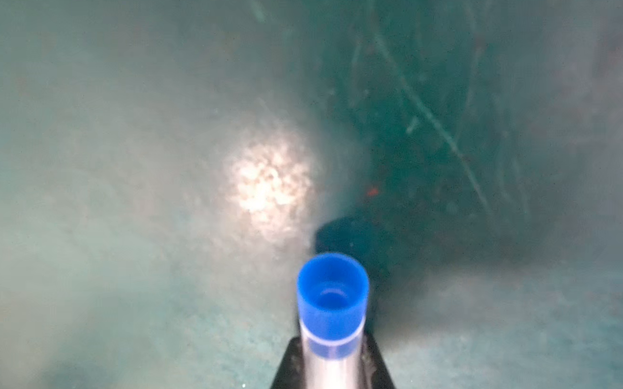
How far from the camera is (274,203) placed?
2.93 inches

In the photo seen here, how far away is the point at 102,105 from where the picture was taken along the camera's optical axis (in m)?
0.068

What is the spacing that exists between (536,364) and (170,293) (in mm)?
107

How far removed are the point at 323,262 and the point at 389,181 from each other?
0.076ft

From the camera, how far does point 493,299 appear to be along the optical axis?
3.11 inches

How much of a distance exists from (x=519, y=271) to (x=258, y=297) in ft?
0.221

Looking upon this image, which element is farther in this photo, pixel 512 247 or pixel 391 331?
pixel 391 331

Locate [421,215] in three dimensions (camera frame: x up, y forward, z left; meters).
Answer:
(-0.004, 0.069, -0.024)

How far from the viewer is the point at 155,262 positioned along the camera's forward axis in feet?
0.310

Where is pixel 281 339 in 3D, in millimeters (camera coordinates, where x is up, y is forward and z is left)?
(-42, 105, 9)

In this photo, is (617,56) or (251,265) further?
(251,265)

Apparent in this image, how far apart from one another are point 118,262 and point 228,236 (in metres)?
0.039

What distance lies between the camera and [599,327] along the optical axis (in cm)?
7.8

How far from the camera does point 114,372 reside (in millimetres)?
140

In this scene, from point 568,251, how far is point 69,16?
4.24 inches

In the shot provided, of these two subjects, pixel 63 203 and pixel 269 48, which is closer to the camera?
pixel 269 48

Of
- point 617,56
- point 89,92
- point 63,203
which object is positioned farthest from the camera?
point 63,203

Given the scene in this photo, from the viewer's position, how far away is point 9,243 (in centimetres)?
10.1

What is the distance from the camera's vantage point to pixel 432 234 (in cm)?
7.1

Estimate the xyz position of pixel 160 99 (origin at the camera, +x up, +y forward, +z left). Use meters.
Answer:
(0.018, 0.065, 0.030)

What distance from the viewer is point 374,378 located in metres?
0.076

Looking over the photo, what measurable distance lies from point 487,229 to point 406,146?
0.026 metres

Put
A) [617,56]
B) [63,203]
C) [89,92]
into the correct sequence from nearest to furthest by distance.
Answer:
[617,56] < [89,92] < [63,203]
